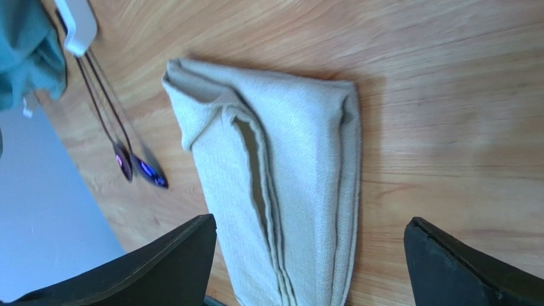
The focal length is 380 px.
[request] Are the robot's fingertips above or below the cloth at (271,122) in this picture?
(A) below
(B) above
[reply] A
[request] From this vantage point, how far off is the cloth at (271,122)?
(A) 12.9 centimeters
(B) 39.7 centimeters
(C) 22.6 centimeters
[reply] C
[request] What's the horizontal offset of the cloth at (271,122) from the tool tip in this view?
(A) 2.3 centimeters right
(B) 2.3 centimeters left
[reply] B
